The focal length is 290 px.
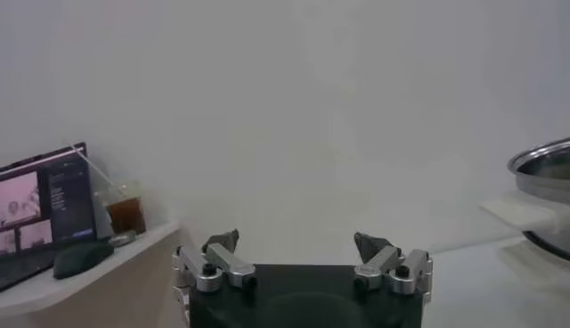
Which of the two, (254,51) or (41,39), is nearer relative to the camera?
(254,51)

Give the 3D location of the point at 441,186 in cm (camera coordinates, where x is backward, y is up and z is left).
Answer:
(-62.3, -4.6, -33.1)

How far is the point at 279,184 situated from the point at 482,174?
1.420 feet

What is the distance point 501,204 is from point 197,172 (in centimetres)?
59.7

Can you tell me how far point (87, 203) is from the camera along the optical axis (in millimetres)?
709

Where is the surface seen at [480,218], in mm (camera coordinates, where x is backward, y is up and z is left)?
(-618, -113, -413)

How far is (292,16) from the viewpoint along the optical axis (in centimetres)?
63.6

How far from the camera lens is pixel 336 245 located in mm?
670

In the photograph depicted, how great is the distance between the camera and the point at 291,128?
0.658 metres

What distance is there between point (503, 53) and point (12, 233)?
120.9cm

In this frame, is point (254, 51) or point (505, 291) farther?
point (254, 51)

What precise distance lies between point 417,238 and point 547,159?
13.05 inches

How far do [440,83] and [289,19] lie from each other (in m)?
0.346

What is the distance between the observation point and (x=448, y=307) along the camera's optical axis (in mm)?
461

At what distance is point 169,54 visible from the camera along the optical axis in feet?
2.253

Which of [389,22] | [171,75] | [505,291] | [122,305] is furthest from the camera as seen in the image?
[122,305]

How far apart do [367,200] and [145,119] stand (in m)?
0.559

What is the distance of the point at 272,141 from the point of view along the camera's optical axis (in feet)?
2.192

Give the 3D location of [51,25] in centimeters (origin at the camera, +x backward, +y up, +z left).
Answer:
(-72.8, 35.0, 59.0)

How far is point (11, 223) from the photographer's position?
0.745m

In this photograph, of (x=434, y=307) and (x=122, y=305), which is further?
(x=122, y=305)

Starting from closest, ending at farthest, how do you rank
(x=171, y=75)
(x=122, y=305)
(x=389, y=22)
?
(x=389, y=22) → (x=171, y=75) → (x=122, y=305)

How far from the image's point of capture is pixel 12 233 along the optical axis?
0.742 meters
